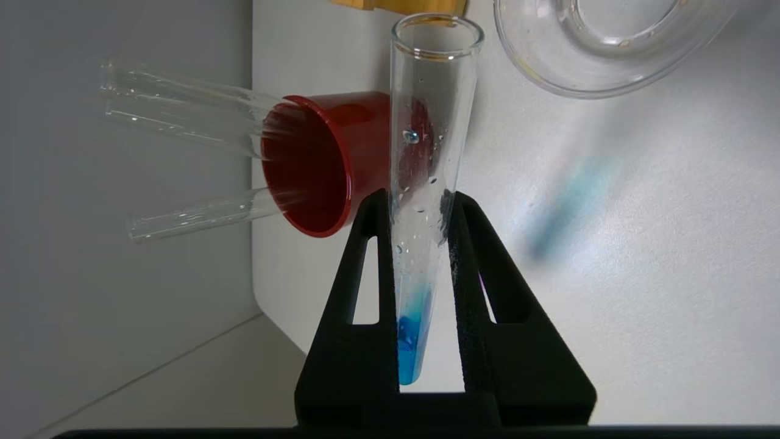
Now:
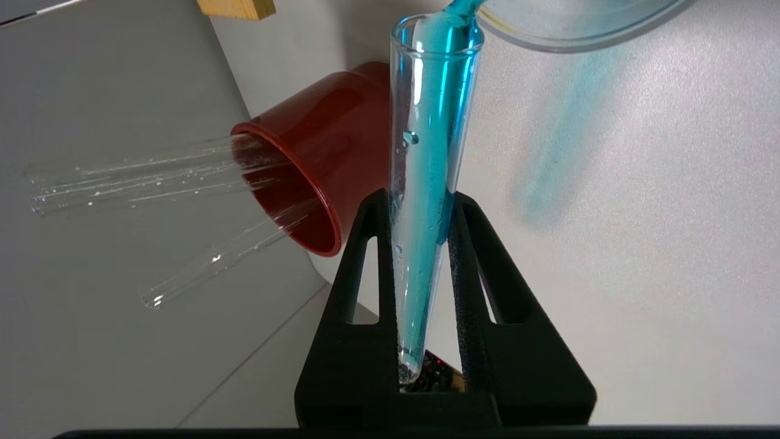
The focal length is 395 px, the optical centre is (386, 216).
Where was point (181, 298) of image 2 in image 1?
[112, 278]
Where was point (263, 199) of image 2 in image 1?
[271, 174]
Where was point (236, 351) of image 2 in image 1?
[142, 359]
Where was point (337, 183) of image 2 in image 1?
[362, 164]
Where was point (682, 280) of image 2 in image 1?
[615, 322]
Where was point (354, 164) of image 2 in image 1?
[377, 156]
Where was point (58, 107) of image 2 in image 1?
[85, 46]
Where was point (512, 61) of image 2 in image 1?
[518, 115]
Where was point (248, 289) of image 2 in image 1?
[182, 292]
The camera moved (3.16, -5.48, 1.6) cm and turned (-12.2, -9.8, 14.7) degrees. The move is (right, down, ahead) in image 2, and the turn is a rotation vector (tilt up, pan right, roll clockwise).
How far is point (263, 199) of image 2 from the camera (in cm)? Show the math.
Match in image 1: (271, 174)
Lens distortion: small
Corrected for the turn = (271, 174) rotated by (12.2, 9.8, -14.7) degrees = (320, 112)
Parallax in y = 112 - 199 = -87 px
Pixels from centre = 112 - 216 = -104 px
Depth = (focal length * move down - pixels from centre * move ahead) / parallax = (395 * (-5.48) - (-104) * 1.6) / (-87) = (-2164.6 - (-166.4)) / (-87) = -1998.2 / (-87) = 23.0 cm
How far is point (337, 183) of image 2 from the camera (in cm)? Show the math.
Match in image 1: (362, 164)
Lens distortion: small
Corrected for the turn = (362, 164) rotated by (12.2, 9.8, -14.7) degrees = (405, 75)
Parallax in y = 75 - 183 = -108 px
Pixels from centre = 75 - 216 = -141 px
Depth = (focal length * move down - pixels from centre * move ahead) / parallax = (395 * (-5.48) - (-141) * 1.6) / (-108) = (-2164.6 - (-225.6)) / (-108) = -1939 / (-108) = 18.0 cm
